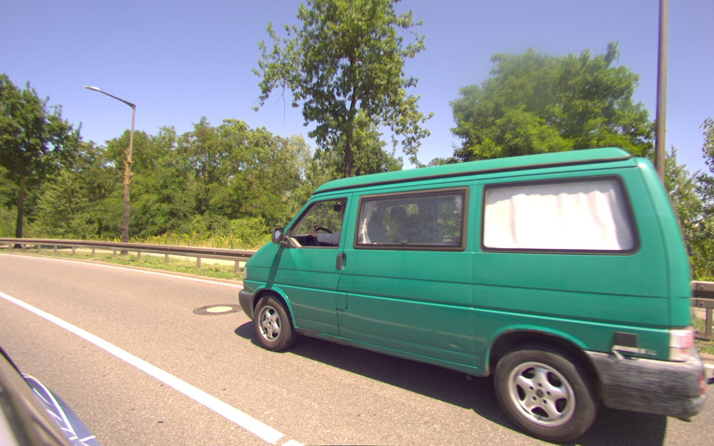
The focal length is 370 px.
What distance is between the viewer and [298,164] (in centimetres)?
3683

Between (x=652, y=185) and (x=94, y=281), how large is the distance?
11.7m

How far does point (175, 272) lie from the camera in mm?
11300

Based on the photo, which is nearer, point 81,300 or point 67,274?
point 81,300

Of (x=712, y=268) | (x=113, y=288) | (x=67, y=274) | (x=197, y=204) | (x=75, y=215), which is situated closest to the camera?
(x=712, y=268)

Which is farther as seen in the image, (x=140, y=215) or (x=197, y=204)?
(x=197, y=204)

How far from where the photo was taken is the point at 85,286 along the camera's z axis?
9.18 m

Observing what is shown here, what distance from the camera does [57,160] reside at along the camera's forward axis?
24.4 metres

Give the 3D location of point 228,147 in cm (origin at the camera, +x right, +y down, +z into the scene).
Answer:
(-1054, -617, 3189)

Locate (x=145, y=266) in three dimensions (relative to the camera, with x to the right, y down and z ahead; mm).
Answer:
(-7045, 1473, 12662)

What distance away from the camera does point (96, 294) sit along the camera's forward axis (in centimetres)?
805

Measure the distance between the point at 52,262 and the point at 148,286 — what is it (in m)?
9.76

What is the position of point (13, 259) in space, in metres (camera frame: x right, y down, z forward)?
(-15.42, 1.68, 16.95)

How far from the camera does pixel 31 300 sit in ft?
24.4

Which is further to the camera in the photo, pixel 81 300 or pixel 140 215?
pixel 140 215

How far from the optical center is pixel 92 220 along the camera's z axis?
37846 millimetres

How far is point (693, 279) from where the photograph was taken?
2017mm

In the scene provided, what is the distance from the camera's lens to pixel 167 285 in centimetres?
934

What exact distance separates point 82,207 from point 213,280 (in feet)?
128

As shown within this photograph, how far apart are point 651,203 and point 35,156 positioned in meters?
29.6

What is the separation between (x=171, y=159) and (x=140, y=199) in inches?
205

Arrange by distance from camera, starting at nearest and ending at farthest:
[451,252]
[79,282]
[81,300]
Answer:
[451,252], [81,300], [79,282]

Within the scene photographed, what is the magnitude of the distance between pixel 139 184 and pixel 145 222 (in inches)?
179
